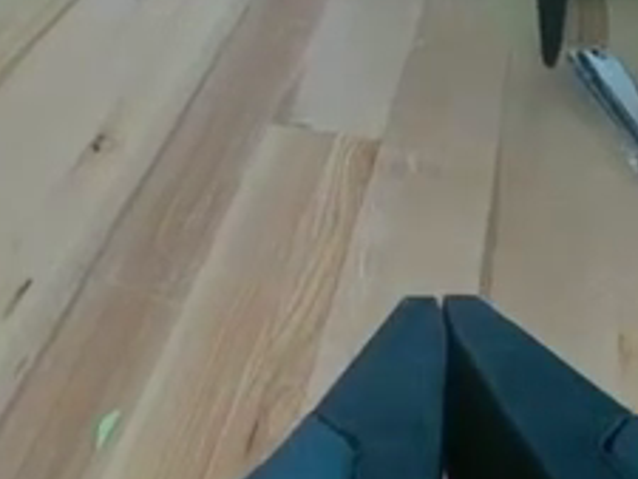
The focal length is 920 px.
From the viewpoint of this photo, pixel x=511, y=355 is 3 in away.
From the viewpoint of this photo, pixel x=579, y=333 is 11 in away.
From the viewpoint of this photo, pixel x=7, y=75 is 15 in away.
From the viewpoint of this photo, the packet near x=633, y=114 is 14 in away.
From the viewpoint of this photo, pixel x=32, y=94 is 15 in away.
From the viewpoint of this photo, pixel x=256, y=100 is 14 in away.
